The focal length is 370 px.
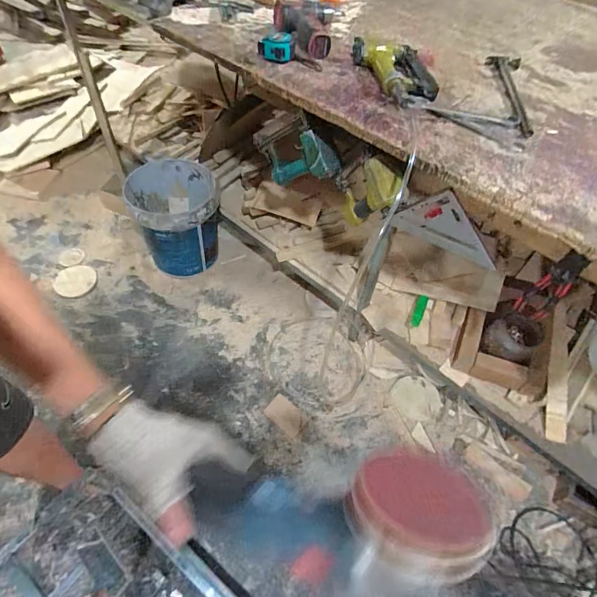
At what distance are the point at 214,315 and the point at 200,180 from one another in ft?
1.568

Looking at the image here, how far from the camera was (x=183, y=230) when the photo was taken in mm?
1160

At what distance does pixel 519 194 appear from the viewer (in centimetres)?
56.5

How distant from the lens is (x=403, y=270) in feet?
3.704

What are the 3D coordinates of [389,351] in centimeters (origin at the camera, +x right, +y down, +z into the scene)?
(30.1, 17.5, 123.5)

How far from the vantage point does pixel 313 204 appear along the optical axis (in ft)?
3.921

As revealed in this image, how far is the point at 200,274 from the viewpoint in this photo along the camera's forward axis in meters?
1.360

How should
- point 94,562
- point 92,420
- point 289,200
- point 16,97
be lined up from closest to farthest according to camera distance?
point 92,420 → point 94,562 → point 289,200 → point 16,97

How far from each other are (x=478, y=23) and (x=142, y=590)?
1350 millimetres

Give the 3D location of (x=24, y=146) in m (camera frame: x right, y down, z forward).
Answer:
(-1.151, -0.639, 1.573)

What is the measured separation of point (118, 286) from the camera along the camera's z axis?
130.9 cm

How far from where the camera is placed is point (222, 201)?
1322mm

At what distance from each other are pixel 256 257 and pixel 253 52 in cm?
75.7

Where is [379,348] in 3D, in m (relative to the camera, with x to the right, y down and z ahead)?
(0.269, 0.165, 1.241)

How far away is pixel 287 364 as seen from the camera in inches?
47.24

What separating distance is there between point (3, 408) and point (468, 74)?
1037 millimetres

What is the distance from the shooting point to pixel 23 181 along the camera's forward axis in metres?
1.508

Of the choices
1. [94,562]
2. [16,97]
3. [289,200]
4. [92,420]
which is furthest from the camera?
[16,97]

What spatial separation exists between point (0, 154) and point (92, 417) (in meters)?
1.798

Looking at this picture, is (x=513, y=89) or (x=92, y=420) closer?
(x=92, y=420)

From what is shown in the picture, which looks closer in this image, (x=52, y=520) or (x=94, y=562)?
(x=52, y=520)

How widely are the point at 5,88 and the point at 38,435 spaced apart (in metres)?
1.821

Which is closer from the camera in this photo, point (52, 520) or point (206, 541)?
point (52, 520)
